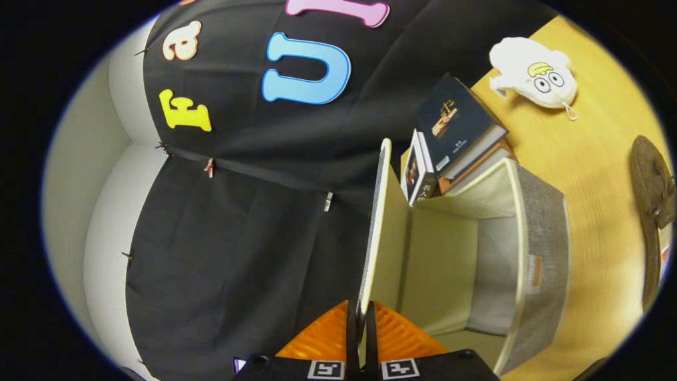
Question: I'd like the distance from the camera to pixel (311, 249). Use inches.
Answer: It's roughly 39.1 in from the lens.

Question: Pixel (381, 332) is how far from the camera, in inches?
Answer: The camera is 3.4 in from pixel (381, 332).

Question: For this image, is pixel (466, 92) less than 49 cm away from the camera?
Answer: Yes

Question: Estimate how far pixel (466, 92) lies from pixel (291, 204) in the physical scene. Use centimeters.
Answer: Best guess: 96.2 cm.

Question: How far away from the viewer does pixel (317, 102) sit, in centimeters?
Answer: 76.2 cm from the camera.

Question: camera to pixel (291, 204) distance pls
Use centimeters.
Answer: Looks like 110.5 cm.

